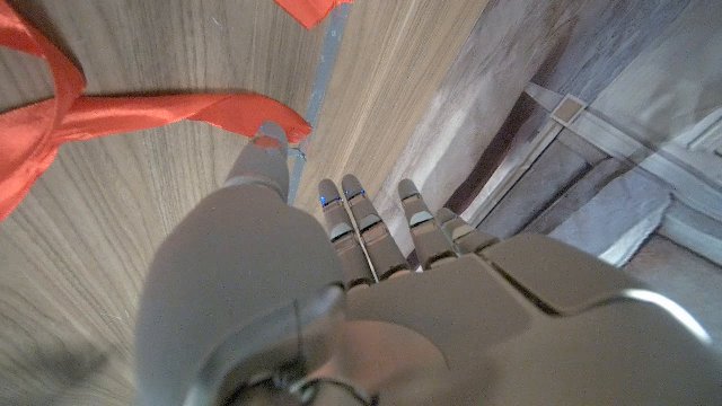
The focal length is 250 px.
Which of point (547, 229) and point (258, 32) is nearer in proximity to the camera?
point (258, 32)

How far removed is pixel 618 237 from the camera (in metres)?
0.31

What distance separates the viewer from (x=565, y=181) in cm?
32.4

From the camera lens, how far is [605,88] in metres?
0.28

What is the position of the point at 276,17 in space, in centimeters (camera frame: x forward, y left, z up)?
(19.4, 6.1, 13.6)

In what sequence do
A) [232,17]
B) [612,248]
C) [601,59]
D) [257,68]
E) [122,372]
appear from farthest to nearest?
[122,372]
[612,248]
[601,59]
[257,68]
[232,17]

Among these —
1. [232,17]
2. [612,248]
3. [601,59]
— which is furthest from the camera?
[612,248]

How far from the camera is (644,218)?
0.944ft

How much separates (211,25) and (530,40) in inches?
14.72

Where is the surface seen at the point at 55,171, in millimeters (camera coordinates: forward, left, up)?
(171, 204, 23)

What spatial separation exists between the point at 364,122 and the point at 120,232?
0.30 meters

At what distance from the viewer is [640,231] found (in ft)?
0.97

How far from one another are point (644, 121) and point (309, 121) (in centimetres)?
35.9

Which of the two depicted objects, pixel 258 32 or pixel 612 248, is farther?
pixel 612 248

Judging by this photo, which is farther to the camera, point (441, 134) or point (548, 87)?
point (441, 134)

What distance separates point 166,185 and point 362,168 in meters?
0.31

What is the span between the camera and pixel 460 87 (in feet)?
1.36

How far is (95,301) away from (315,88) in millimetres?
316

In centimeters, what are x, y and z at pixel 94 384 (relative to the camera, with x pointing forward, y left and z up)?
(38.0, 39.4, -24.2)

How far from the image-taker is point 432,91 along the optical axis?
440mm

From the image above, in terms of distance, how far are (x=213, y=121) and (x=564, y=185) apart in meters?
0.41

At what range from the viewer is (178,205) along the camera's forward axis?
256 millimetres

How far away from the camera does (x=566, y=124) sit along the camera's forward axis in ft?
1.02
